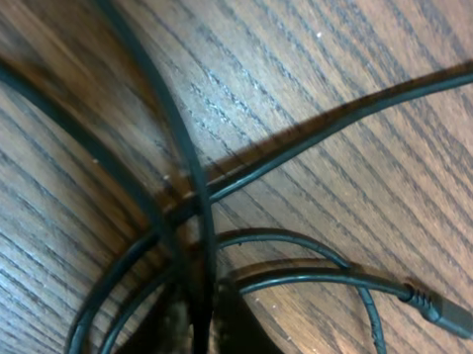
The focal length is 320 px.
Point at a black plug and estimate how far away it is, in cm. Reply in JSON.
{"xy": [442, 312], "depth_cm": 12.4}
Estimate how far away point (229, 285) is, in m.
0.085
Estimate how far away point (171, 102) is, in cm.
8.5
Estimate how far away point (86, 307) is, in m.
0.095
